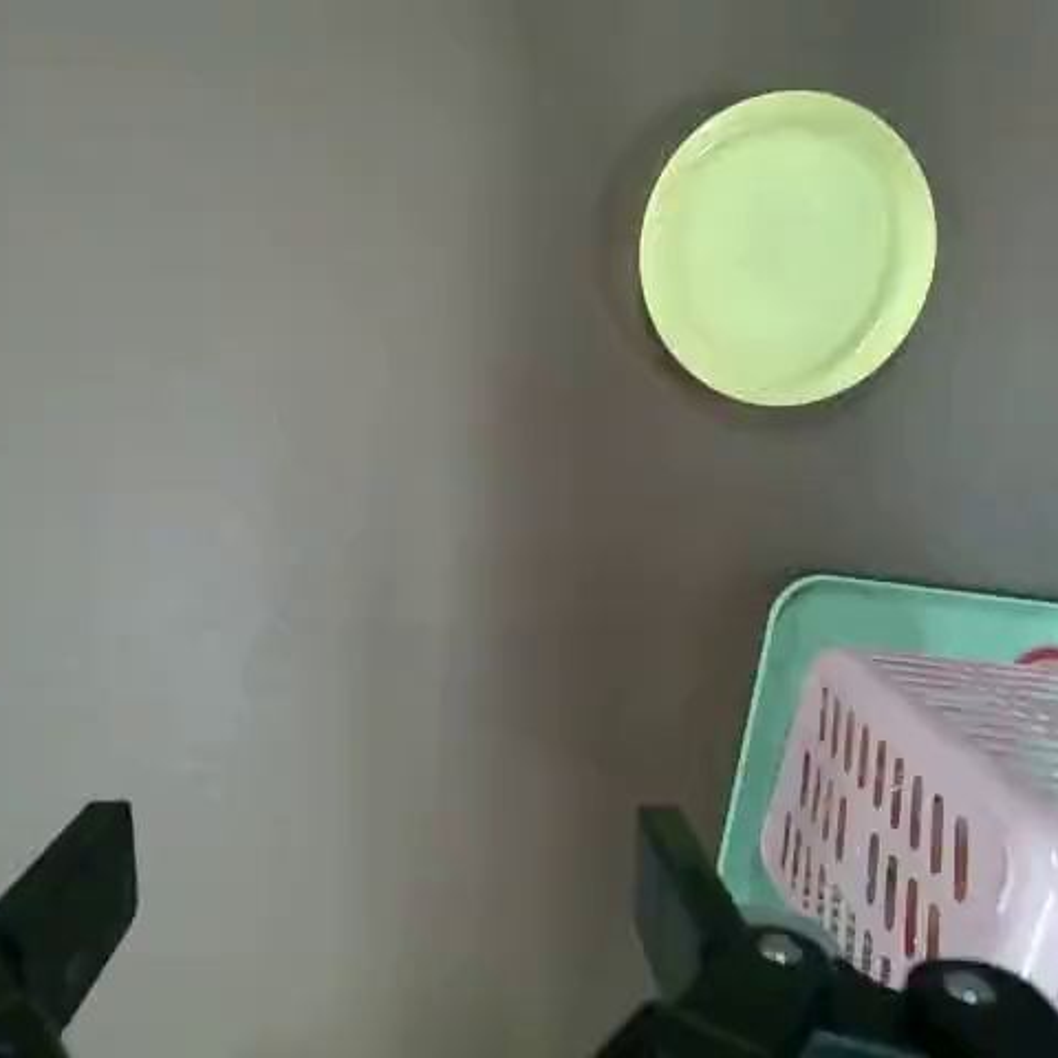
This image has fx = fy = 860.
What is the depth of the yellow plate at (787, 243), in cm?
51.1
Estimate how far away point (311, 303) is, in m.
0.53
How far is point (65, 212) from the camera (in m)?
0.52
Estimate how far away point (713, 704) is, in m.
0.59
